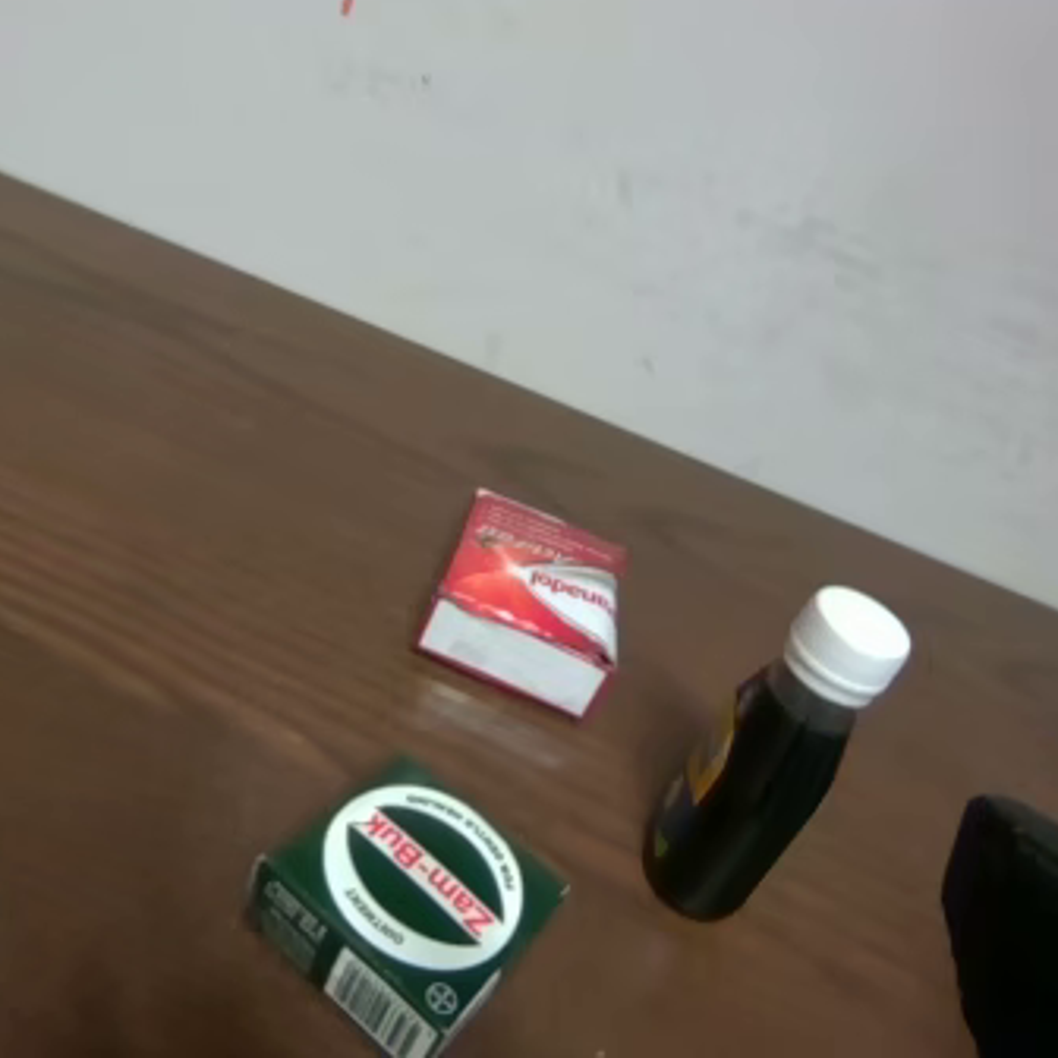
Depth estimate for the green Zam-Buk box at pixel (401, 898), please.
~10.1 inches
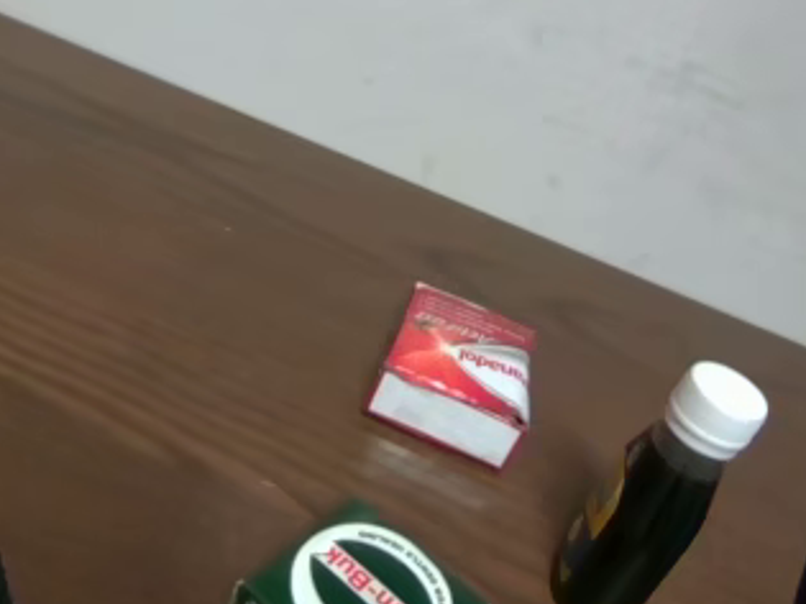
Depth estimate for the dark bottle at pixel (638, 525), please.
~11.7 inches
